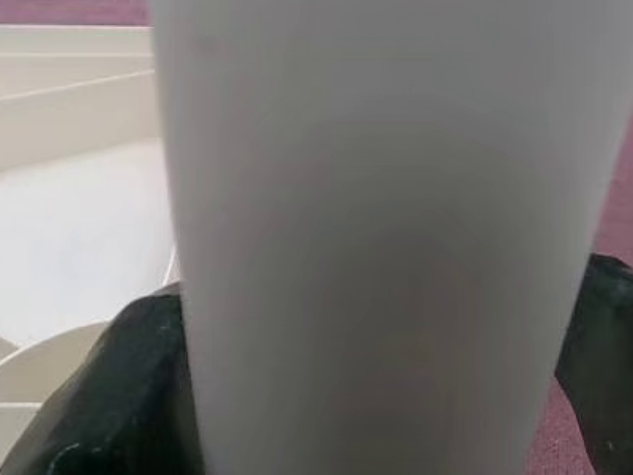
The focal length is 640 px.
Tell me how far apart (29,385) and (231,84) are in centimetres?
10.1

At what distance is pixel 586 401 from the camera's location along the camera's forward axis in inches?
3.06

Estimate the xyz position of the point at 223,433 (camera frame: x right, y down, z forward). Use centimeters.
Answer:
(-0.9, 2.0, 6.5)

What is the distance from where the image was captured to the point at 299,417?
0.197ft

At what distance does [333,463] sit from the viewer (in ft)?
0.203

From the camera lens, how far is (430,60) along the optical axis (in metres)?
0.054

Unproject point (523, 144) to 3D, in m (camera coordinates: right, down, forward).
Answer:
(0.018, -0.008, 0.055)

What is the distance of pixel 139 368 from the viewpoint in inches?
2.61

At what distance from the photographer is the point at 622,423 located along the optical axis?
0.232 ft

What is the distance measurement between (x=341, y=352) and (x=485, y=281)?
0.014 metres

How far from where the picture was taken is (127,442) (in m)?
0.061

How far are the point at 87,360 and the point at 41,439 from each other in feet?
0.038

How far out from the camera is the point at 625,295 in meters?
0.073

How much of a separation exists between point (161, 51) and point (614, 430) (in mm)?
64

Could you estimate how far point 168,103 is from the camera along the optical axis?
0.060m

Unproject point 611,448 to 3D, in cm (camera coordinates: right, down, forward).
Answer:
(3.5, 2.5, 7.4)
